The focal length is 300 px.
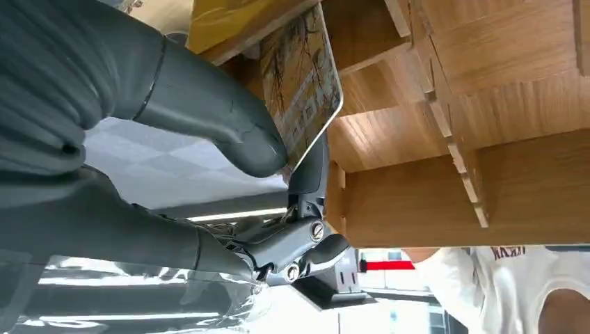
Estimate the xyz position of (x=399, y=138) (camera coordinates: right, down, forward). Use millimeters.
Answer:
(83, -25, 240)

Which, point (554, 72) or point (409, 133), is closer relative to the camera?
point (554, 72)

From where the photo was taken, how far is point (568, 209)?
0.638 ft

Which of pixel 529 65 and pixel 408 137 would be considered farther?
pixel 408 137

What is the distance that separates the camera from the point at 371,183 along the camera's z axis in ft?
0.909

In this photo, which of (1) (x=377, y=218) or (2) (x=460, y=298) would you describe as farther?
(2) (x=460, y=298)

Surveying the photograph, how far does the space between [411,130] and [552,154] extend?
96mm

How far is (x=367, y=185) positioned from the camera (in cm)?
27.9

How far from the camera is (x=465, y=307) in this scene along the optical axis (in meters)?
0.717

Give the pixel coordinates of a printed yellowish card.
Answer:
[302,82]

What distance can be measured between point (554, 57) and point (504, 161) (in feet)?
0.287

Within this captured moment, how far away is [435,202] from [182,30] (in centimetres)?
23.6

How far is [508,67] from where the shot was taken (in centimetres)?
16.5

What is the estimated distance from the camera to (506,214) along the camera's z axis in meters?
0.212

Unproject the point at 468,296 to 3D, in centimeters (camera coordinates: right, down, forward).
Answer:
(41.5, 30.6, 71.4)

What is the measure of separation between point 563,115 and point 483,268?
66.8cm

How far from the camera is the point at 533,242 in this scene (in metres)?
0.199

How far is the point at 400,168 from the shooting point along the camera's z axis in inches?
10.53
